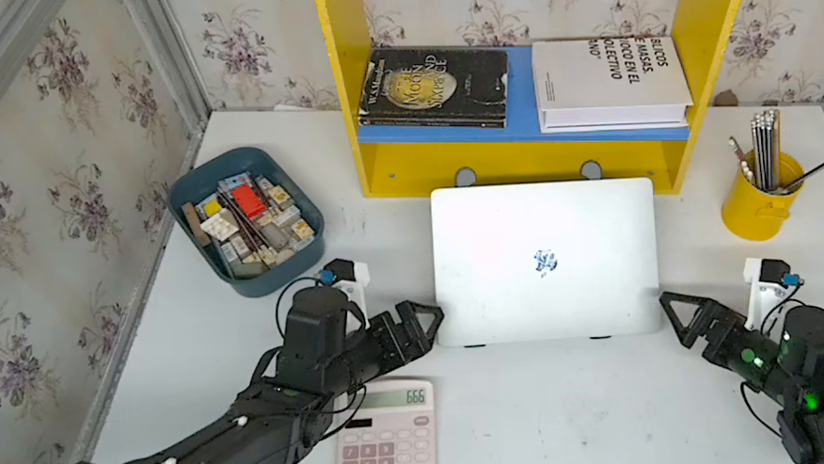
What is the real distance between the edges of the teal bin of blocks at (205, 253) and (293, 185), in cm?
16.1
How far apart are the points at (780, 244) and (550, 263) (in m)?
0.388
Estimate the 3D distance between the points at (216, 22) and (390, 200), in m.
0.416
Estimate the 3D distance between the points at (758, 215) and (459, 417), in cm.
51.1
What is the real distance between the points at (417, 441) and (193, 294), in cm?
40.3
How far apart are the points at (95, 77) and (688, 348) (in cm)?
88.0
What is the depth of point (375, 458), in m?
0.827
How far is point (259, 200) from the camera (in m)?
1.069
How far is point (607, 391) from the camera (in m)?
0.911
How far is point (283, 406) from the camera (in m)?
0.638
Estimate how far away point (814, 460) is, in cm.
69.3
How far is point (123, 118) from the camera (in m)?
1.039
